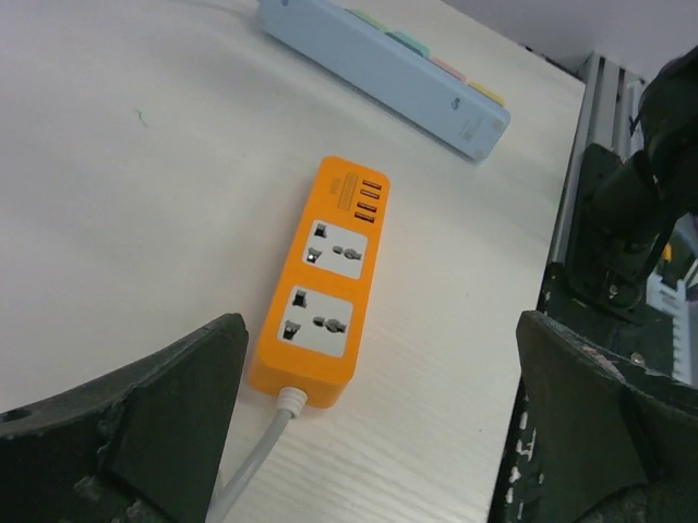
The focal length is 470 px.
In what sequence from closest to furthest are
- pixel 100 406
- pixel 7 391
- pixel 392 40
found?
pixel 100 406, pixel 7 391, pixel 392 40

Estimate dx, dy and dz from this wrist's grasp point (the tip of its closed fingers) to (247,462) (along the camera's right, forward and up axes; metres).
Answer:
(-0.054, 0.058, -0.068)

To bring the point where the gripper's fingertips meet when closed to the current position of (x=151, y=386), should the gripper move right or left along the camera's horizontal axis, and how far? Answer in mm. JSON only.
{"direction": "left", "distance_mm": 48}

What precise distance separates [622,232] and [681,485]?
1.167ft

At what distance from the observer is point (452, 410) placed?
10.85 inches

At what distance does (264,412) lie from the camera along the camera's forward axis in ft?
0.819

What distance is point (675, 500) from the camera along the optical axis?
65mm

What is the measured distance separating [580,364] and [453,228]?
26.4 cm

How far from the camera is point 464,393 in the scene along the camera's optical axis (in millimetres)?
283

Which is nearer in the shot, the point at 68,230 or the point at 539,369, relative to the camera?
the point at 539,369

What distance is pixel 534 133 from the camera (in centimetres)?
45.1

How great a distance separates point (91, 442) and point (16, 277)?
0.738ft

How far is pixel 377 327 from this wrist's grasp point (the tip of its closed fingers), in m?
0.146

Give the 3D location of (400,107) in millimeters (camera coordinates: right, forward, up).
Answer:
(44, 394, 130)

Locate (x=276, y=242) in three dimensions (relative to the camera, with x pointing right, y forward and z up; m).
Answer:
(-0.046, 0.307, 0.012)

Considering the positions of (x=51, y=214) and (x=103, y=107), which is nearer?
(x=51, y=214)

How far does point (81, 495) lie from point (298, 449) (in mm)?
184

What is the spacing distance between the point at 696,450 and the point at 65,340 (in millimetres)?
263

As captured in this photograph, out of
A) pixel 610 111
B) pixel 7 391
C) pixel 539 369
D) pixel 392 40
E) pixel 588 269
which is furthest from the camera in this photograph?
pixel 610 111

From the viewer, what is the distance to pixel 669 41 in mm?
546

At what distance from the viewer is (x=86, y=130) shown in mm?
315

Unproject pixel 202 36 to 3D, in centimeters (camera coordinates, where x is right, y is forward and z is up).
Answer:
(-11.8, 39.3, 18.3)

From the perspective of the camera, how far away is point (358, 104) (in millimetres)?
400

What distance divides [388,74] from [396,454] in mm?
288

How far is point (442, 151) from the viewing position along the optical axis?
1.299ft

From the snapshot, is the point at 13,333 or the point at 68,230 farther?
the point at 68,230

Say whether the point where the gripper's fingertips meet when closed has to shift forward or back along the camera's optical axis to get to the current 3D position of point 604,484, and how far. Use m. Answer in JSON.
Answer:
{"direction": "back", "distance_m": 0.063}
